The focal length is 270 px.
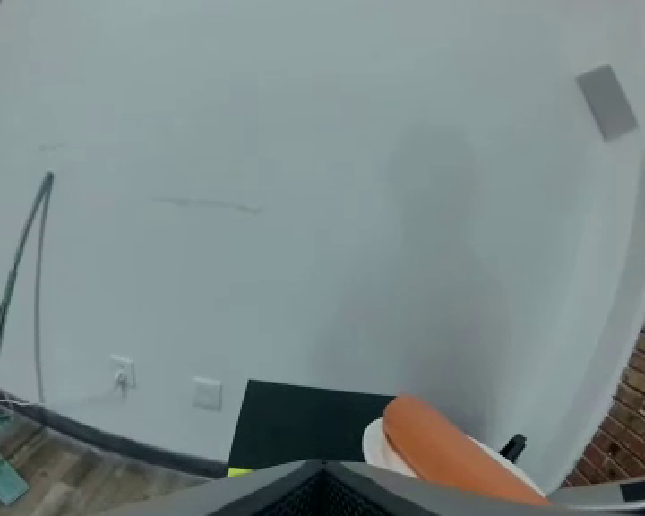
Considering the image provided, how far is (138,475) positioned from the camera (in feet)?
1.959

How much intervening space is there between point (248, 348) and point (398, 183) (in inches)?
22.18

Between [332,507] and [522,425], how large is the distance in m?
1.083

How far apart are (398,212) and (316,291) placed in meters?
0.279

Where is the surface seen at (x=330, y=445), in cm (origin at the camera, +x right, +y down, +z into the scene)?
(1.7, 35.1, 42.9)

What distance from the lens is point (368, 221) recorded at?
2.173 feet

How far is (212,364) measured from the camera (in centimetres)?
66.2

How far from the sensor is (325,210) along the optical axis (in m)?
0.657

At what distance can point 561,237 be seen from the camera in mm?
692

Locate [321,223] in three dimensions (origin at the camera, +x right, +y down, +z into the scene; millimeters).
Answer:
(-2, -84, 658)

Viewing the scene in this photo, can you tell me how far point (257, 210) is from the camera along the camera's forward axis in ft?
2.131

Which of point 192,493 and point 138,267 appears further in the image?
point 138,267

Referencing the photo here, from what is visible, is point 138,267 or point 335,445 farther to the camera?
point 138,267

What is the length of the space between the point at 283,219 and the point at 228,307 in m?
0.258

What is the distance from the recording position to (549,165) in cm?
67.9

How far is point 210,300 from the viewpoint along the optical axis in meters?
0.653

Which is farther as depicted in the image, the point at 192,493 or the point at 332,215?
the point at 332,215

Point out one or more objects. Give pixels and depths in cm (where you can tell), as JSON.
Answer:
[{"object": "food", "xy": [459, 452]}, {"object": "fridge", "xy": [307, 418], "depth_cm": 50.2}]
